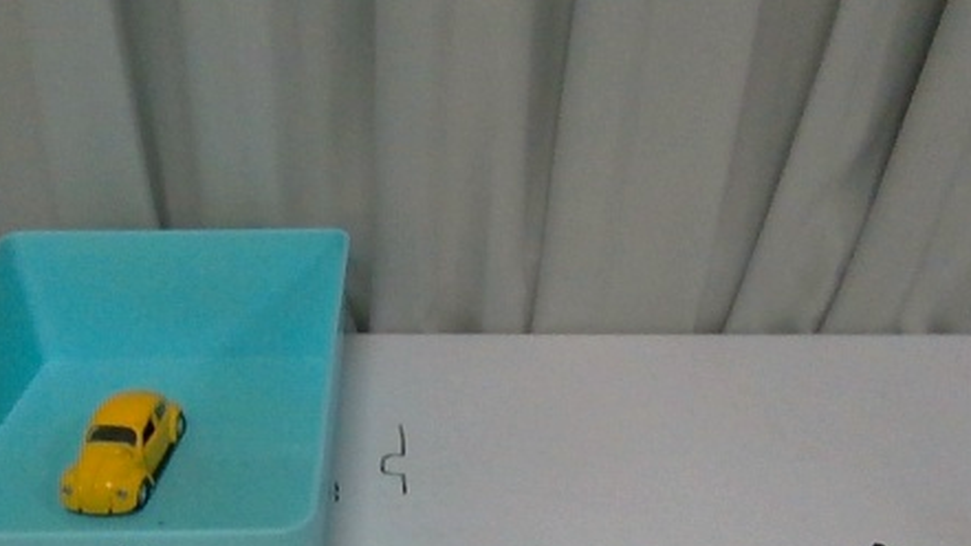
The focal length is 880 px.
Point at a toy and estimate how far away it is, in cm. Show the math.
Position in the image: (135, 430)
Edges: (90, 513), (155, 393)
Size in pixels = √((155 − 90)² + (513 − 393)²) = 136 px
Real size ≈ 7.7 cm
Depth = focal length × real size / size in pixels = 880 × 7.7 / 136 = 49.8 cm
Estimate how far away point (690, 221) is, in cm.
60.6
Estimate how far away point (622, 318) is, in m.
0.650
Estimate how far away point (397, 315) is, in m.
0.646
